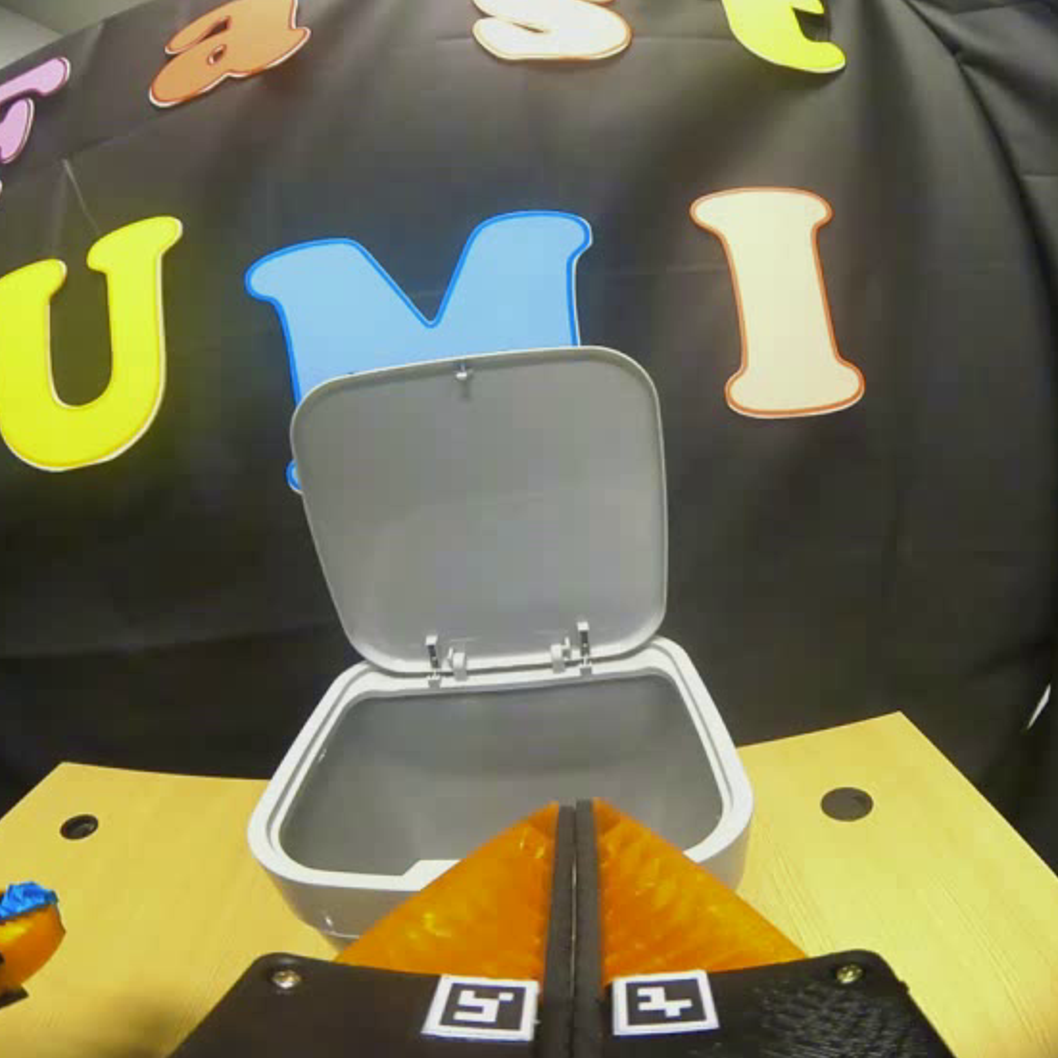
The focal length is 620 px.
Question: Find which of the lid and the open-lidded grey plastic bin lies farther from the camera.
Answer: It would be the open-lidded grey plastic bin.

Question: Do you know how wide the lid is? Use centimetres.
Answer: It measures about 19.8 centimeters.

